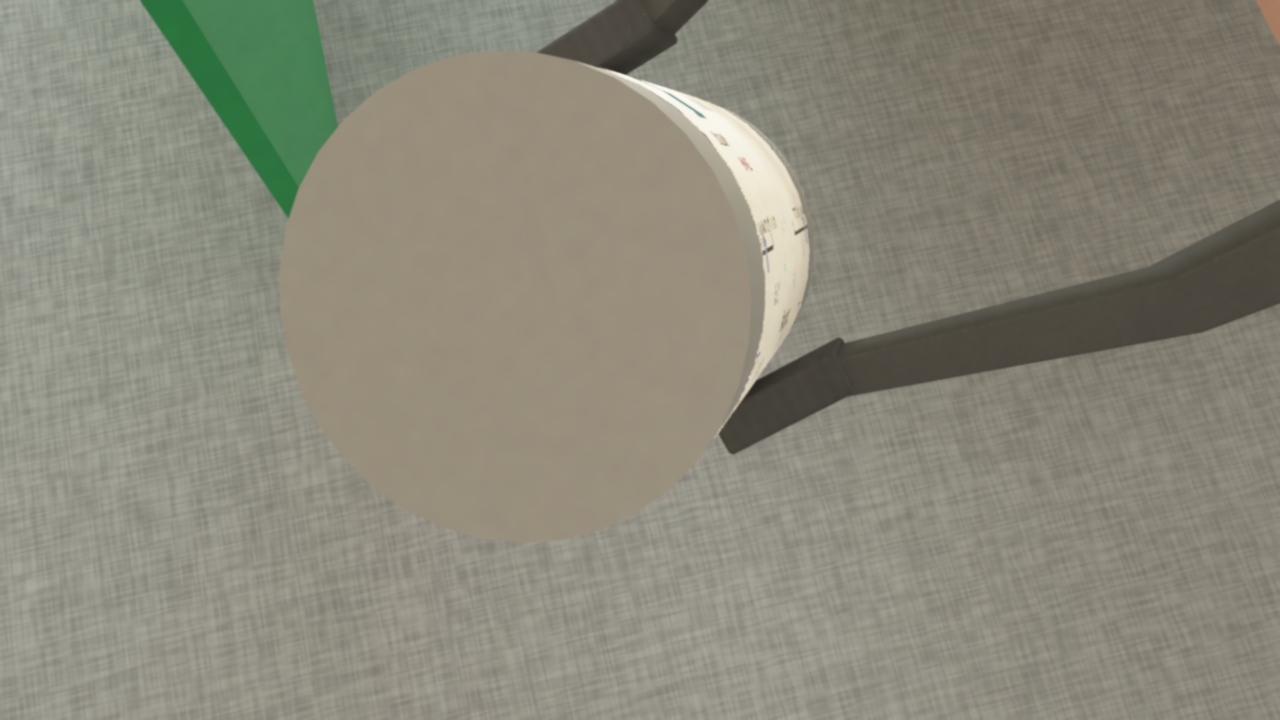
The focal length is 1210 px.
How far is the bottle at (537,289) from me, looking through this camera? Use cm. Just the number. 15.0
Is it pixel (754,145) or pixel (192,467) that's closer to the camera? pixel (754,145)
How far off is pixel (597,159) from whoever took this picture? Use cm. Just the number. 14.6
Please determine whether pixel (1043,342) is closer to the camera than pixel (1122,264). Yes.
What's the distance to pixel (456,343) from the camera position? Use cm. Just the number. 15.4
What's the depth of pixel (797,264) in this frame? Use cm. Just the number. 20.4
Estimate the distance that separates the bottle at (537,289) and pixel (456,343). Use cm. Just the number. 1.3
